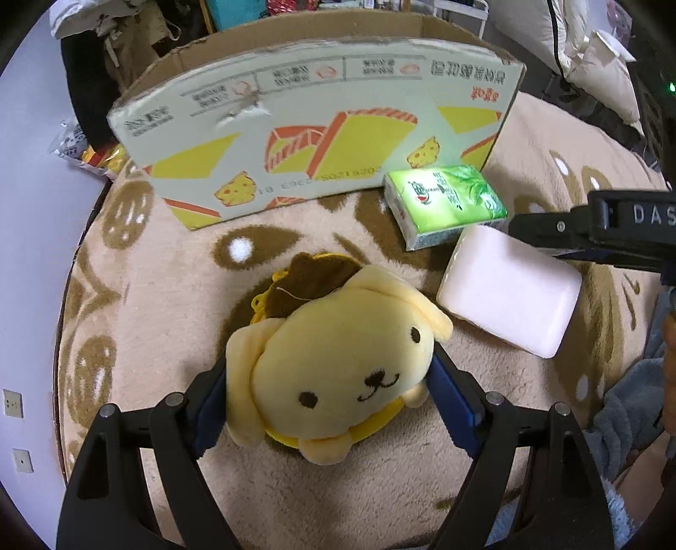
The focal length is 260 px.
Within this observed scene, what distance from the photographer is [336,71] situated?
0.306 ft

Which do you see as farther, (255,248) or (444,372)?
(255,248)

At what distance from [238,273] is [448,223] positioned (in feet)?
0.45

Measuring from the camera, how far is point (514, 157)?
20.7 cm

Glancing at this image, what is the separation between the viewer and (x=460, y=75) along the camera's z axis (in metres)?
0.10

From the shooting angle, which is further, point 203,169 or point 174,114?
point 203,169

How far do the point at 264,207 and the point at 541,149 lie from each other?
0.33 meters

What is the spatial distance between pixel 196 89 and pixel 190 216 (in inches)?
3.76

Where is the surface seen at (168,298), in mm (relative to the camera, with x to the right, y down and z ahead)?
(-120, 16, 161)

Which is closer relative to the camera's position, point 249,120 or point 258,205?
point 249,120

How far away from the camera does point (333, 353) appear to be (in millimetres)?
83

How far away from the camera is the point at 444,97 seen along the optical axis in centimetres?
11.4

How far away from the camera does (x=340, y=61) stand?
0.09 m

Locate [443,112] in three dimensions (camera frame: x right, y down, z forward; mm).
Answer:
(66, -98, 125)

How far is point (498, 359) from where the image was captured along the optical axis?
138 mm

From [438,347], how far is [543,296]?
0.06m

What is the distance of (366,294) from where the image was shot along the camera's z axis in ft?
0.32
